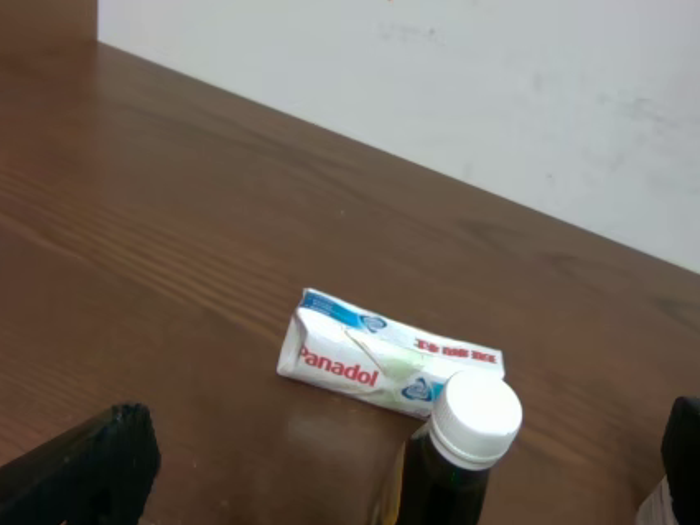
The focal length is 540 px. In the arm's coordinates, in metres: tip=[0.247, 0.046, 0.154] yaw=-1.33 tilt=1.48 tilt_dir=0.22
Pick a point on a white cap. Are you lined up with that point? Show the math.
White cap: at (476, 417)
Spot straight below the gripper: below the picture
Offset right in the picture ≈ 0.047 m
Offset up in the picture ≈ 0.061 m
Picture right, in the arm's axes = (cos(yaw), sin(yaw)) = (cos(-1.33), sin(-1.33)) = (0.238, -0.971)
Picture up, in the arm's axes = (-sin(yaw), cos(yaw)) = (0.971, 0.238)
Move = offset right * picture right + offset up * picture up = 0.047 * (0.238, -0.971) + 0.061 * (0.971, 0.238) = (0.070, -0.031) m
Target = tip + move = (0.247, 0.046) + (0.070, -0.031) = (0.317, 0.015) m
Distance to move = sqrt(0.070^2 + (-0.031)^2) = 0.077 m
Lined up (within 0.02 m)? 0.077 >= 0.02, so no
